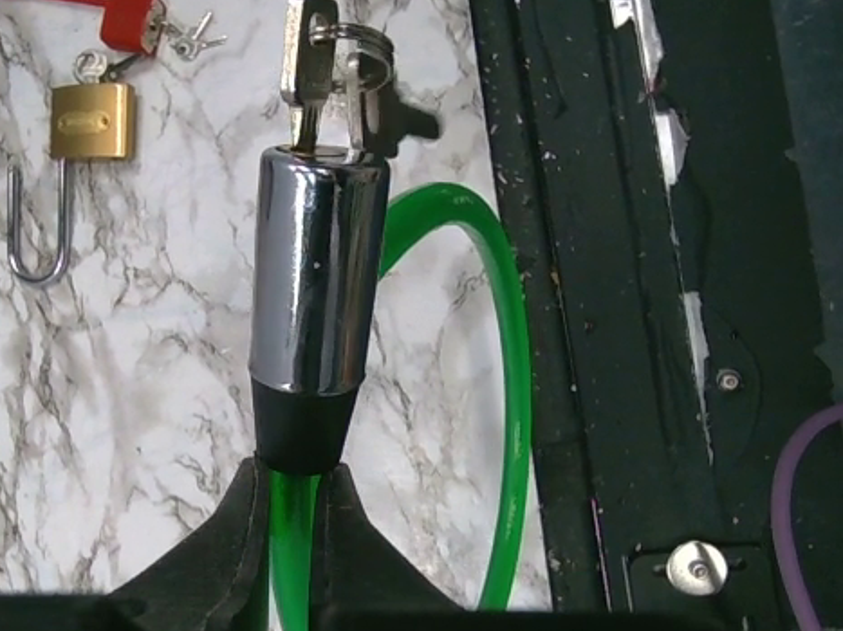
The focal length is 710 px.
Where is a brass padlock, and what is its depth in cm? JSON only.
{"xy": [92, 118], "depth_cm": 43.8}
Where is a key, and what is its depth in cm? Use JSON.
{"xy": [309, 60], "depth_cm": 10.8}
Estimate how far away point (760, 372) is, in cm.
36.3
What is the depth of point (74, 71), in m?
0.446
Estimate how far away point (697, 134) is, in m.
0.367
